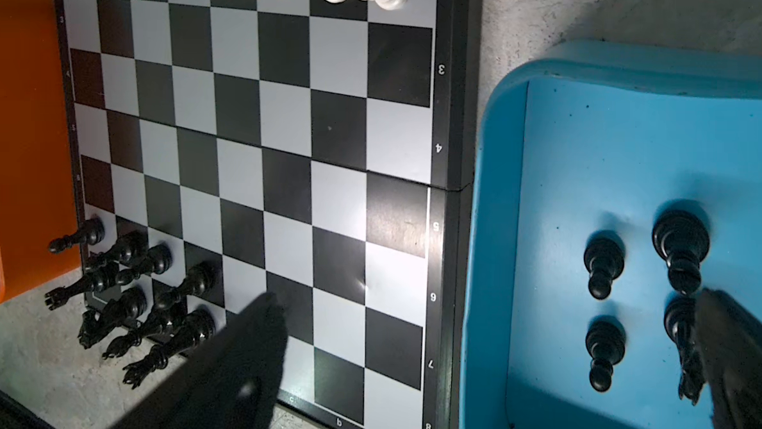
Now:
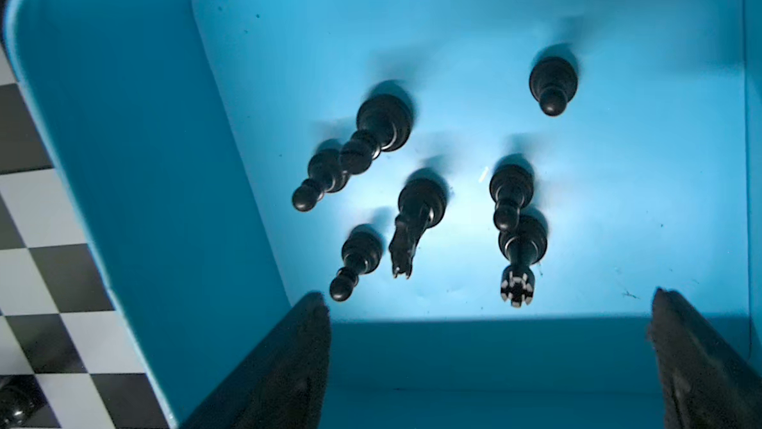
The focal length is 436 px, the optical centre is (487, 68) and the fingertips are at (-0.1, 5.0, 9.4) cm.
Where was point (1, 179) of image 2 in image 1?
[317, 165]
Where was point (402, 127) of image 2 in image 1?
[702, 250]
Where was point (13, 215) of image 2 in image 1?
[313, 196]
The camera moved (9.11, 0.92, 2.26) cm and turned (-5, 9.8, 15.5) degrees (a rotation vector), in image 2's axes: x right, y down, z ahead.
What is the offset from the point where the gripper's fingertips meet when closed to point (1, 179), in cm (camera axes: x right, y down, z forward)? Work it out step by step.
Match in image 1: (317, 165)
Lens distortion: small
Without the rotation = (317, 165) rotated by (5, -9.8, -15.5) degrees = (260, 187)
Parallax in x = 260 - 1 = 259 px
Pixels from centre = 260 - 487 = -227 px
Depth = (focal length * move right - pixels from centre * move ahead) / parallax = (436 * 9.11 - (-227) * 2.26) / 259 = (3971.96 - (-513.02)) / 259 = 4484.98 / 259 = 17.3 cm
Right of the camera ~ -19.4 cm
Down from the camera ~ 4.1 cm
Offset = (right, down, depth) - fingertips = (-19.4, 4.1, 17.3) - (-0.1, 5.0, 9.4) = (-19.3, -0.9, 7.9) cm
Is that point where the fingertips would close? no
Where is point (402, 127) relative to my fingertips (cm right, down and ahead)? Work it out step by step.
Match in image 1: (702, 250)
Lens distortion: small
Without the rotation = (702, 250) rotated by (5, -9.8, -15.5) degrees = (643, 148)
Parallax in x = 643 - 402 = 241 px
Pixels from centre = 643 - 487 = 156 px
Depth = (focal length * move right - pixels from centre * move ahead) / parallax = (436 * 9.11 - 156 * 2.26) / 241 = (3971.96 - 352.56) / 241 = 3619.4 / 241 = 15.0 cm
Right of the camera = (x - centre x) * depth / focal length = (402 - 487) * 15.0 / 436 = -2.9 cm
Down from the camera = (y - centre y) * depth / focal length = (127 - 68) * 15.0 / 436 = 2.0 cm
Offset = (right, down, depth) - fingertips = (-2.9, 2.0, 15.0) - (-0.1, 5.0, 9.4) = (-2.8, -3.0, 5.6) cm
Is that point where the fingertips would close? no
